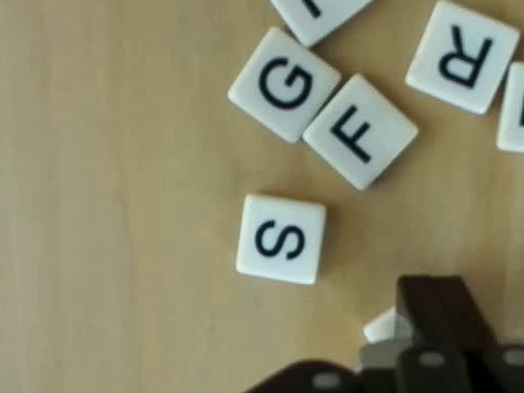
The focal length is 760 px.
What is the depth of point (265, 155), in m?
0.17
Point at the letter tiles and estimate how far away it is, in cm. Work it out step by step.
Position in the image: (361, 130)
Endpoints: (328, 104), (392, 162)
Span in the image = sqrt((392 - 328)^2 + (162 - 104)^2) = 86 px
Actual span ≈ 1.9 cm
Distance from the camera = focal length * actual span / span in the image = 760 * 1.9 / 86 = 16.8 cm
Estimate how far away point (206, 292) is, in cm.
18.1
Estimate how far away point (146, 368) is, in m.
0.19
